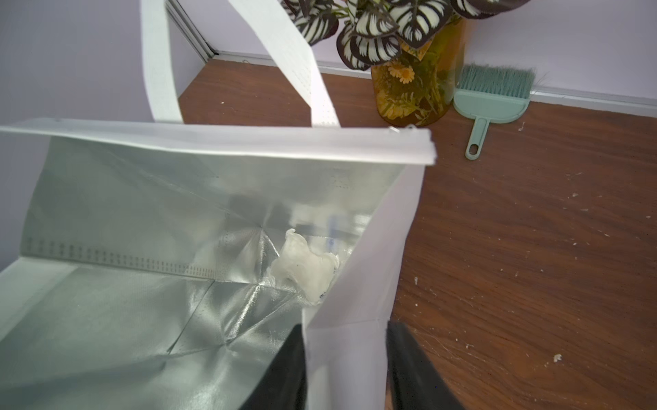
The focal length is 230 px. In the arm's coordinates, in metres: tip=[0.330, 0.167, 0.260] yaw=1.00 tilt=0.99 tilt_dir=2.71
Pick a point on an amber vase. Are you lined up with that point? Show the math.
Amber vase: at (414, 81)
Going straight down, the gripper lands at: (379, 344)
Offset right in the image: about 0.085 m
Offset up in the image: about 0.325 m
Image right, in the arm's axes = (cos(yaw), sin(yaw)) = (cos(1.00), sin(1.00)) = (0.540, 0.841)
Image up, in the arm's axes = (-sin(yaw), cos(yaw)) = (-0.841, 0.540)
Move = offset right * image right + offset up * image up = 0.085 * (0.540, 0.841) + 0.325 * (-0.841, 0.540) = (-0.227, 0.247) m
New position = tip + move = (0.330, 0.167) + (-0.227, 0.247) = (0.103, 0.414) m
Distance to move = sqrt((-0.227)^2 + 0.247^2) = 0.335 m
Lined up (within 0.02 m)? 0.335 >= 0.02, so no
